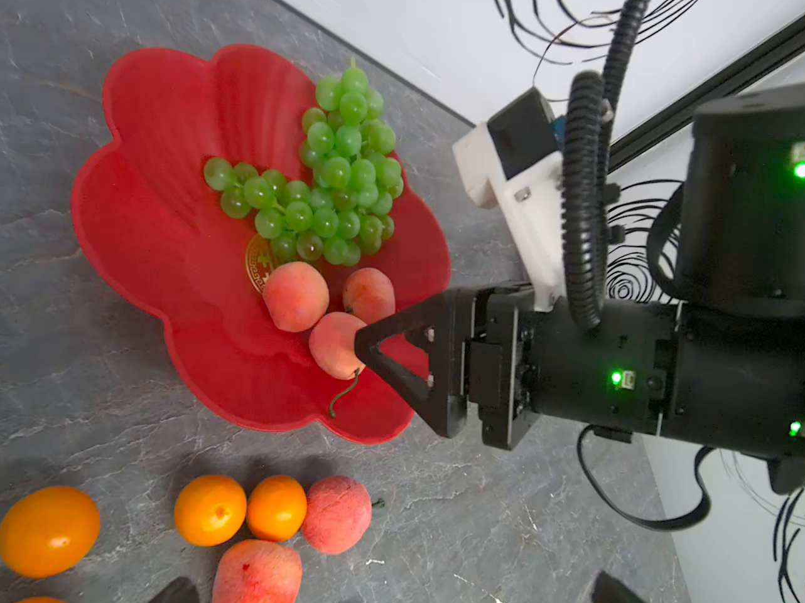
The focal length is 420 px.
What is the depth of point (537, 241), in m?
0.198
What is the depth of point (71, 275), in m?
0.218
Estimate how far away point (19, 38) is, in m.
0.234
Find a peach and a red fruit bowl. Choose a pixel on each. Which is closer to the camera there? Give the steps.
Peach: pixel (257, 585), depth ≈ 19.9 cm
Red fruit bowl: pixel (189, 109), depth ≈ 25.4 cm
Comparison: 19.9 < 25.4
Closer: peach
